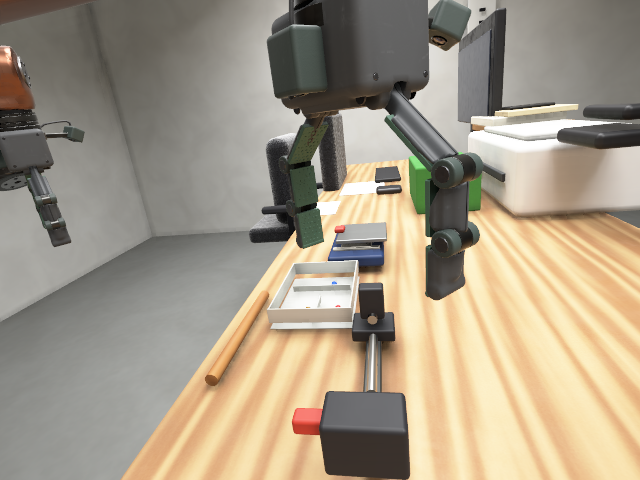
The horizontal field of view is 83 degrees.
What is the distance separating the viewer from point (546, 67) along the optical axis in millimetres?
3106

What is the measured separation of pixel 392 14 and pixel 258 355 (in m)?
0.559

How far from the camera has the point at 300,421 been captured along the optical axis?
348 millimetres

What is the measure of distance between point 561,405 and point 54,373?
229.3 cm

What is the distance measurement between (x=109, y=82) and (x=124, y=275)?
2072 mm

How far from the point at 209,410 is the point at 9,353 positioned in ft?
7.829

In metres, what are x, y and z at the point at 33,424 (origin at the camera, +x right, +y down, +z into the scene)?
(-1.243, 0.801, 1.572)

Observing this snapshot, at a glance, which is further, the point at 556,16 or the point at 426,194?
the point at 556,16

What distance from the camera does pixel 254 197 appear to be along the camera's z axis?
3918 mm

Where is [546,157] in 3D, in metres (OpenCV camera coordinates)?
(0.672, -0.245, 1.074)

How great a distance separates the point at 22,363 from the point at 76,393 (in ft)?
1.927

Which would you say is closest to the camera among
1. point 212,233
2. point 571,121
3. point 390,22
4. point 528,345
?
point 390,22

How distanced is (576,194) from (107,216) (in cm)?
383.8

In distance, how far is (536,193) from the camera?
1.112m

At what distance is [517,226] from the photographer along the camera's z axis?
3.572 ft

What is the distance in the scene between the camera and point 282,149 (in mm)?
1883

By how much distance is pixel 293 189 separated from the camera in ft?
1.057

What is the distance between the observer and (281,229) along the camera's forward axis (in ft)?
6.623

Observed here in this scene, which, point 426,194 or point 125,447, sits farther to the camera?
point 125,447

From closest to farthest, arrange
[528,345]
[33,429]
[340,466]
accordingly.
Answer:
1. [340,466]
2. [528,345]
3. [33,429]

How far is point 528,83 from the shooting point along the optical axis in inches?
124.65

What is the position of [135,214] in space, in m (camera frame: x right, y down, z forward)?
(-2.047, -0.283, 4.017)
